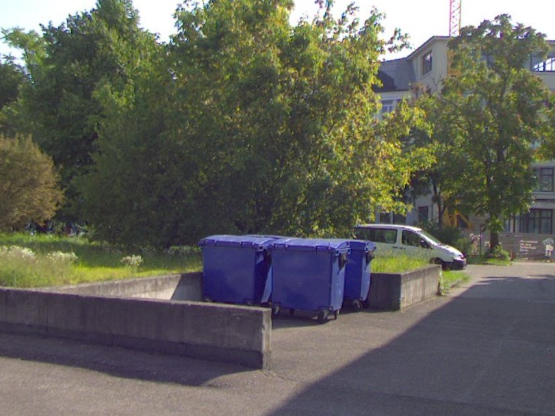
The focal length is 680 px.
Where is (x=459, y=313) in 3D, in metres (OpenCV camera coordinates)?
(3.37, 1.92, 13.08)

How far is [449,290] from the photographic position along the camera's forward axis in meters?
18.7

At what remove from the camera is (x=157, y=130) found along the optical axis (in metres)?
16.8

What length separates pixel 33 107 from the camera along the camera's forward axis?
106 ft

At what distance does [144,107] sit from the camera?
17090 millimetres

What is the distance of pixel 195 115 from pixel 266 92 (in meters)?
3.54

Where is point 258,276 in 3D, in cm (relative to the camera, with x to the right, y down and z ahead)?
(-35, 114, 1177)

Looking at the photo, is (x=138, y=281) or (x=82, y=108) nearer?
(x=138, y=281)

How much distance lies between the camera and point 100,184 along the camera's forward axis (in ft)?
55.3

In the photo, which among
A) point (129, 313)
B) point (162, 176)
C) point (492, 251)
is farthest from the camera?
point (492, 251)

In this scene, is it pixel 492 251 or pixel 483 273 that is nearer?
pixel 483 273

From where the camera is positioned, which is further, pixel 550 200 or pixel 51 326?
pixel 550 200

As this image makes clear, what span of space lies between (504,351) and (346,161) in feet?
25.1

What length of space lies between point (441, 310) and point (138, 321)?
7602 millimetres

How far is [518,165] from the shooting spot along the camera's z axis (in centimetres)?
4076

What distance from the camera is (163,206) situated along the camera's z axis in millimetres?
16892

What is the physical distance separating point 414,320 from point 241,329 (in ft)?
18.9

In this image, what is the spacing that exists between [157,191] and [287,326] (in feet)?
22.9

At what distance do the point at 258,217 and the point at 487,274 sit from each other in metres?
10.9

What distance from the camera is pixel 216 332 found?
22.6ft

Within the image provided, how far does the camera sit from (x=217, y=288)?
473 inches

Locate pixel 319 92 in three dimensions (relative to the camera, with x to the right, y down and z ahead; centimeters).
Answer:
(93, -260, 1615)

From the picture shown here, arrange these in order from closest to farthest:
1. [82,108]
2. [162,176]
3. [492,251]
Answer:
1. [162,176]
2. [82,108]
3. [492,251]
